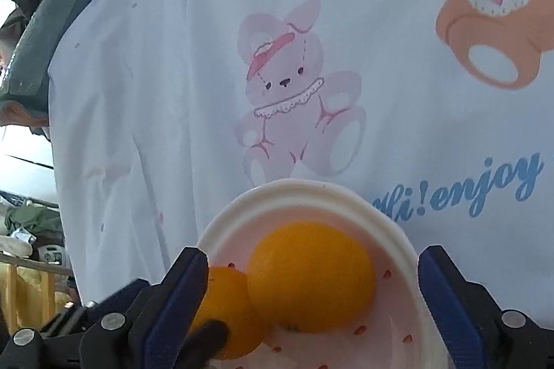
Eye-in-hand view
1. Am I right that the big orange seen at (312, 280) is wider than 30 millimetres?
yes
